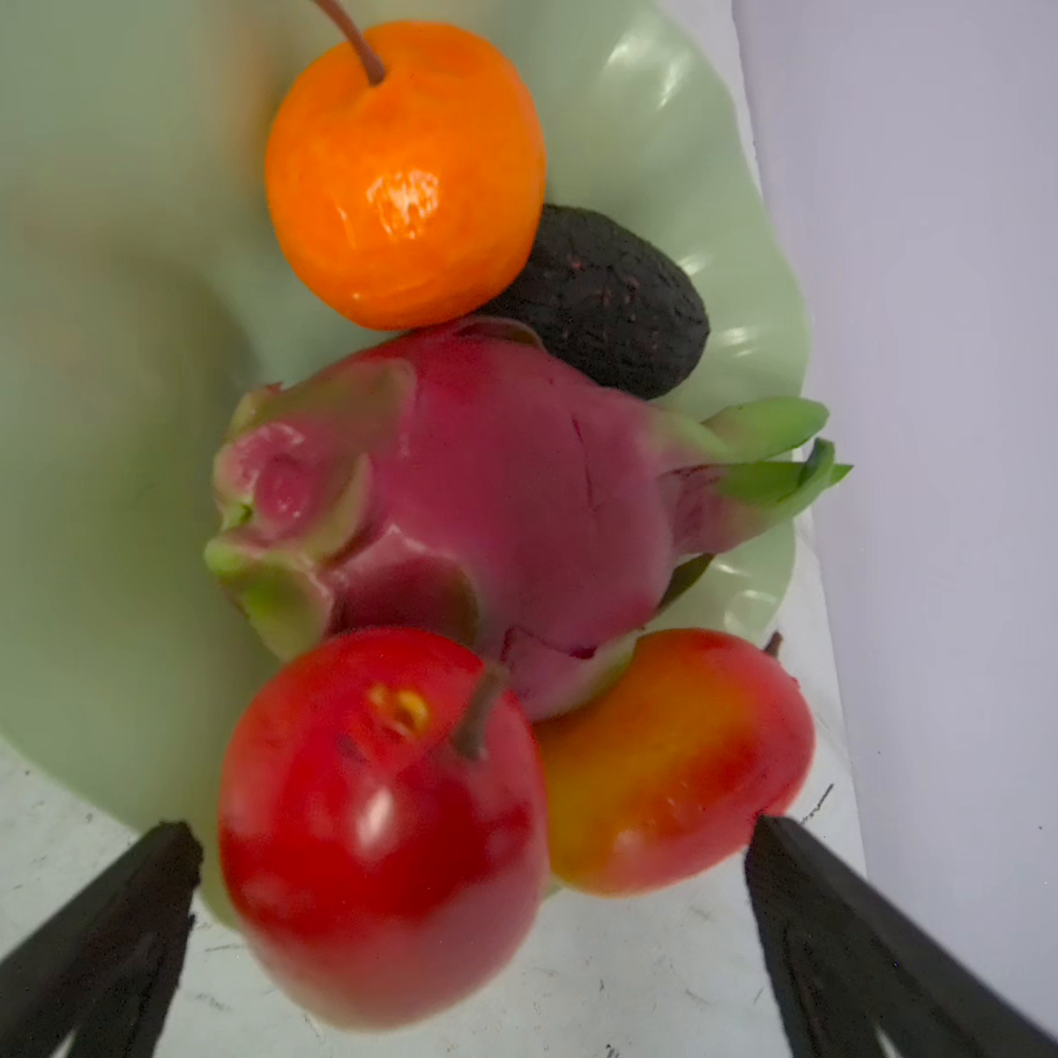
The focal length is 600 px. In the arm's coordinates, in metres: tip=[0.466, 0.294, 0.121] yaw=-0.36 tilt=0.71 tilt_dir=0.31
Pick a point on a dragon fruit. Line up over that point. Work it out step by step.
Dragon fruit: pixel (450, 490)
Where the gripper would land: (459, 850)
Offset right in the image ≈ 0.006 m
Offset up in the image ≈ 0.054 m
Image right, in the arm's axes = (cos(yaw), sin(yaw)) = (cos(-0.36), sin(-0.36)) = (0.936, -0.352)
Image up, in the arm's axes = (-sin(yaw), cos(yaw)) = (0.352, 0.936)
Move = offset right · image right + offset up · image up = 0.006 · (0.936, -0.352) + 0.054 · (0.352, 0.936) = (0.025, 0.048) m
Target = tip + move = (0.466, 0.294) + (0.025, 0.048) = (0.491, 0.342) m
Length of the move = √(0.025² + 0.048²) = 0.054 m
Lined up before moving (within 0.02 m)? 0.054 ≥ 0.02, so no
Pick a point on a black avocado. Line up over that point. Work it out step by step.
Black avocado: pixel (614, 310)
Where the gripper would land: (459, 850)
Offset right in the image ≈ 0.070 m
Offset up in the image ≈ 0.096 m
Image right, in the arm's axes = (cos(yaw), sin(yaw)) = (cos(-0.36), sin(-0.36)) = (0.936, -0.352)
Image up, in the arm's axes = (-sin(yaw), cos(yaw)) = (0.352, 0.936)
Move = offset right · image right + offset up · image up = 0.070 · (0.936, -0.352) + 0.096 · (0.352, 0.936) = (0.099, 0.065) m
Target = tip + move = (0.466, 0.294) + (0.099, 0.065) = (0.565, 0.359) m
Length of the move = √(0.099² + 0.065²) = 0.118 m
Lined up before moving (within 0.02 m)? 0.118 ≥ 0.02, so no
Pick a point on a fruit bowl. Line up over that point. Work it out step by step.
Fruit bowl: pixel (49, 258)
Where the gripper would land: (459, 850)
Offset right in the image ≈ -0.050 m
Offset up in the image ≈ 0.091 m
Image right, in the arm's axes = (cos(yaw), sin(yaw)) = (cos(-0.36), sin(-0.36)) = (0.936, -0.352)
Image up, in the arm's axes = (-sin(yaw), cos(yaw)) = (0.352, 0.936)
Move = offset right · image right + offset up · image up = -0.050 · (0.936, -0.352) + 0.091 · (0.352, 0.936) = (-0.015, 0.103) m
Target = tip + move = (0.466, 0.294) + (-0.015, 0.103) = (0.451, 0.397) m
Length of the move = √((-0.015)² + 0.103²) = 0.104 m
Lined up before moving (within 0.02 m)? 0.104 ≥ 0.02, so no
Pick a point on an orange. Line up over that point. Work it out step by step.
Orange: pixel (408, 163)
Where the gripper would land: (459, 850)
Offset right in the image ≈ 0.002 m
Offset up in the image ≈ 0.106 m
Image right, in the arm's axes = (cos(yaw), sin(yaw)) = (cos(-0.36), sin(-0.36)) = (0.936, -0.352)
Image up, in the arm's axes = (-sin(yaw), cos(yaw)) = (0.352, 0.936)
Move = offset right · image right + offset up · image up = 0.002 · (0.936, -0.352) + 0.106 · (0.352, 0.936) = (0.039, 0.099) m
Target = tip + move = (0.466, 0.294) + (0.039, 0.099) = (0.505, 0.393) m
Length of the move = √(0.039² + 0.099²) = 0.106 m
Lined up before moving (within 0.02 m)? 0.106 ≥ 0.02, so no
